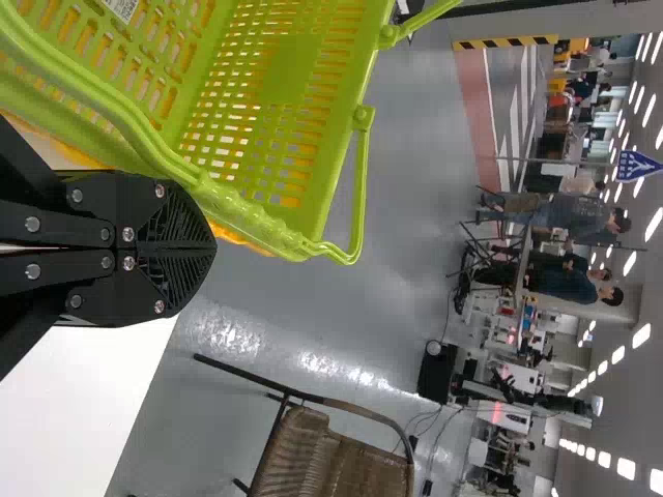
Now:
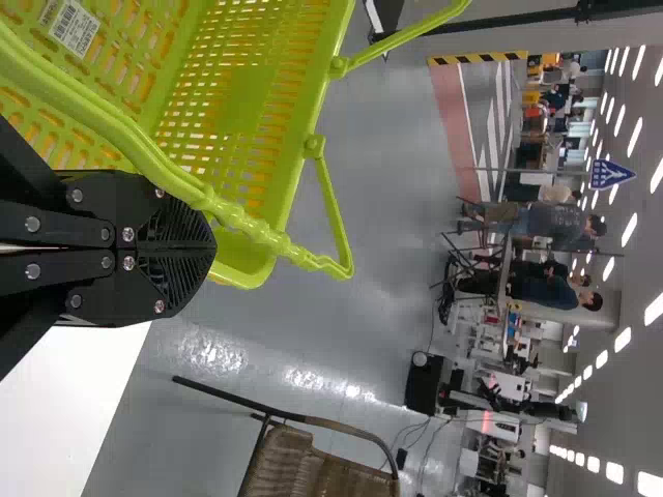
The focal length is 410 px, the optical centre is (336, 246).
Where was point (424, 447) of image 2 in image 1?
[434, 435]
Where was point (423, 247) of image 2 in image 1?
[440, 237]
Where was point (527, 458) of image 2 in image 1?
[537, 450]
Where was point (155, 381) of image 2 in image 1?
[178, 359]
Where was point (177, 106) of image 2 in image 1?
[219, 76]
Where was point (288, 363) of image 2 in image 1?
[304, 346]
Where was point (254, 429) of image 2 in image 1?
[271, 409]
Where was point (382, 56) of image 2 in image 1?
[407, 39]
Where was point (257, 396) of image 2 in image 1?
[274, 376]
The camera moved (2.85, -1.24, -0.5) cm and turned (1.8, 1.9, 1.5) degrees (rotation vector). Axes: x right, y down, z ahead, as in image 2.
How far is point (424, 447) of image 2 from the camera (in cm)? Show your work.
In image 1: (434, 435)
Lens distortion: small
With the camera's turn undone = (434, 435) rotated by (-1.8, -1.9, -1.5) degrees = (426, 447)
Shift in x = 426 - 424 = 2 px, too small to triangulate
Depth by eye ~ 518.5 cm
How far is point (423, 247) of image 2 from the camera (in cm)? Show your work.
In image 1: (440, 237)
Lens distortion: small
With the camera's turn undone = (440, 237) rotated by (-1.8, -1.9, -1.5) degrees = (426, 247)
Shift in x = 426 - 423 = 3 px, too small to triangulate
Depth by eye ~ 408.4 cm
